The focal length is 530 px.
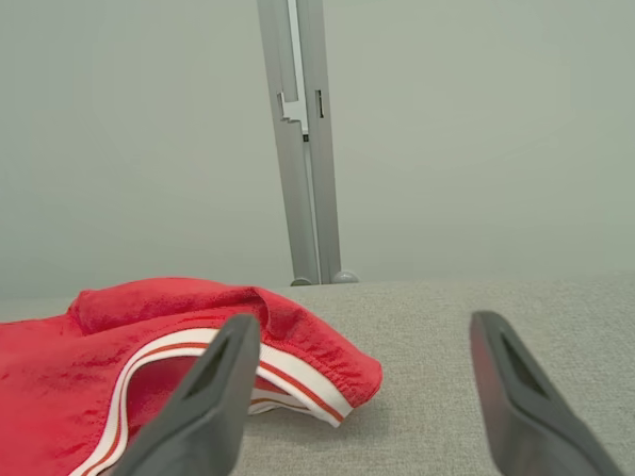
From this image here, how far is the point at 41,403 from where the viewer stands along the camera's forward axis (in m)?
0.304

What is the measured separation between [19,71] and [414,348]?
658 millimetres

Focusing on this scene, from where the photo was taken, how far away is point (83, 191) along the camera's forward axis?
77.9cm

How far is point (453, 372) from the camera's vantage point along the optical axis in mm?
333

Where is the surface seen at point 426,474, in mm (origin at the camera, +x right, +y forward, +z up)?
(56, 255, -121)

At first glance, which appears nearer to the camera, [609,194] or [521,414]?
[521,414]

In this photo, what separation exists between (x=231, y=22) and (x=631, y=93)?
51.9 cm

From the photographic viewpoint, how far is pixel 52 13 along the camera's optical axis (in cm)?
69.6

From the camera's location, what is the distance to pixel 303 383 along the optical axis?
267 millimetres

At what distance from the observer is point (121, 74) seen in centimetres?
71.6

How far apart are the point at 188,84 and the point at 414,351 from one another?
1.674 feet

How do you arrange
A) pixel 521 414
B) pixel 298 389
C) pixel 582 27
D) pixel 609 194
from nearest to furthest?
pixel 521 414 < pixel 298 389 < pixel 582 27 < pixel 609 194

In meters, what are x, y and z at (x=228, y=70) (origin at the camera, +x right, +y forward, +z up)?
(-0.113, 0.704, 0.215)

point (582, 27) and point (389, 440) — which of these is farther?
point (582, 27)

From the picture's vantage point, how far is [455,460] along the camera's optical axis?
0.859ft

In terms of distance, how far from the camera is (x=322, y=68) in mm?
699

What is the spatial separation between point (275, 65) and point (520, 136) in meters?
0.337

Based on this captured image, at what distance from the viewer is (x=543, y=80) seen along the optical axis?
678 mm

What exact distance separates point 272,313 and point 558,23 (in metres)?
0.582

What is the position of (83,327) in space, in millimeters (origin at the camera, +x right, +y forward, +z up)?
(-164, 371, -63)

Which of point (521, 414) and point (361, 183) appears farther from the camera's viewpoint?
point (361, 183)

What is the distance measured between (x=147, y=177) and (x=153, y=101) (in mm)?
105

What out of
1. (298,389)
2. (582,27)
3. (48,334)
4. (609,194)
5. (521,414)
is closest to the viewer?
(521,414)
